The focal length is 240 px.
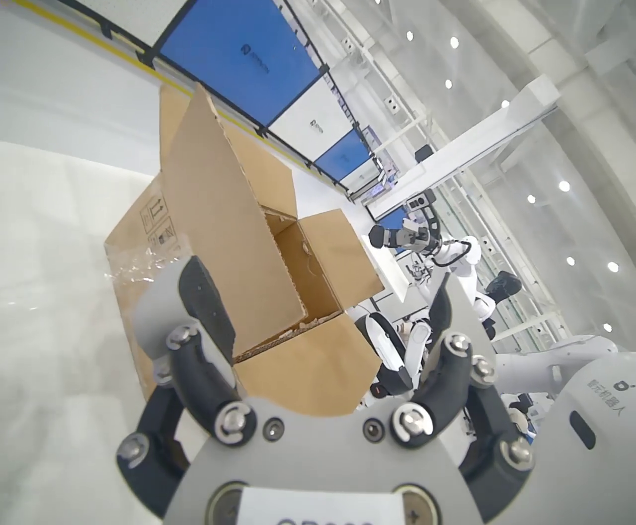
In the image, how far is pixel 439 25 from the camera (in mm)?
4807

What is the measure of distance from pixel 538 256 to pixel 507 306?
59.63 inches

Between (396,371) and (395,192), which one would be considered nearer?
(396,371)

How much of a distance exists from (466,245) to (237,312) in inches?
22.73

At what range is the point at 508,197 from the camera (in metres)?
5.899

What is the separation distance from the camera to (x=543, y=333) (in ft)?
19.144

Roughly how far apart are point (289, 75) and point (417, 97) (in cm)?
503.1

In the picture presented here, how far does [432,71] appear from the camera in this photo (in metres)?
5.741

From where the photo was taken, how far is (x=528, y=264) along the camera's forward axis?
5.865 metres

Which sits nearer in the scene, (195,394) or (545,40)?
(195,394)

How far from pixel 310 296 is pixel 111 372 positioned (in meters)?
0.345

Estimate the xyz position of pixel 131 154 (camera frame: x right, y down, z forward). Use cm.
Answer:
(-107.5, -59.9, 126.3)

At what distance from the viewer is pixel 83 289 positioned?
0.281 m

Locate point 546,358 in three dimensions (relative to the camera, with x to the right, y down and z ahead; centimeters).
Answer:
(48.8, 21.2, 48.9)

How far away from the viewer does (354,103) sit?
5.771 metres

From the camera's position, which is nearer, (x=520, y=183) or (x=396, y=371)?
(x=396, y=371)

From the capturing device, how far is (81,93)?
3.786 ft
